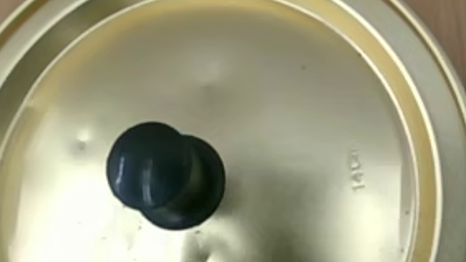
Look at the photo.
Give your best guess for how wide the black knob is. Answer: 2.3 centimeters.
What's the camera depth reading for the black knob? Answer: 16.1 centimeters.
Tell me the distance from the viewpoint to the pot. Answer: 18.8 centimeters.
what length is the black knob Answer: 3.4 centimeters.
